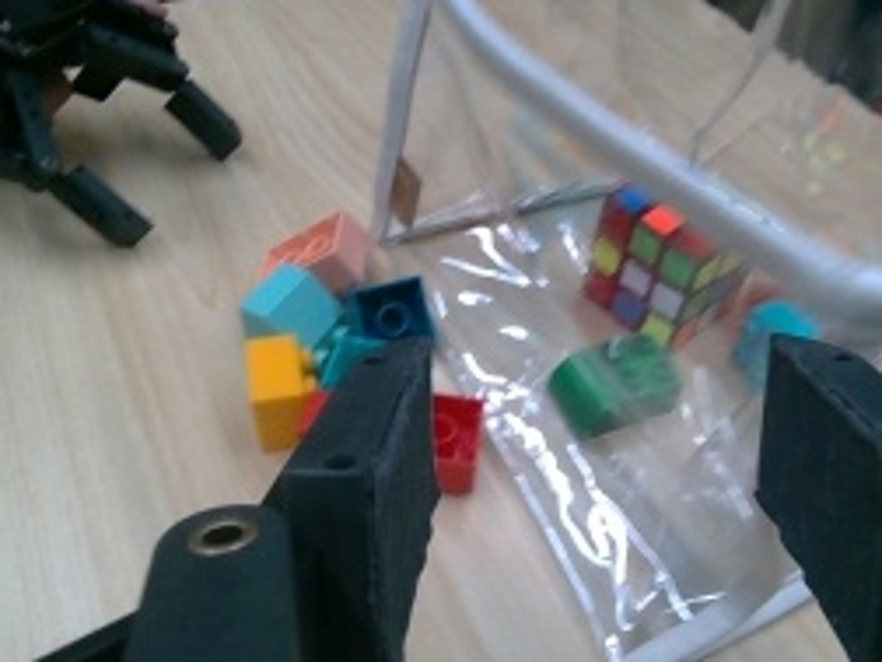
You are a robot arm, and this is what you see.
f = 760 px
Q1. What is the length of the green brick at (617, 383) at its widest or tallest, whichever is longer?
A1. 5.3 centimeters or so.

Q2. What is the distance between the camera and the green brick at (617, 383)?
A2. 31.6 centimeters or so.

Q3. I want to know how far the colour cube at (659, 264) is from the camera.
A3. Roughly 33.1 centimeters.

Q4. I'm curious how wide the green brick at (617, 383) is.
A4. Close to 3.5 centimeters.

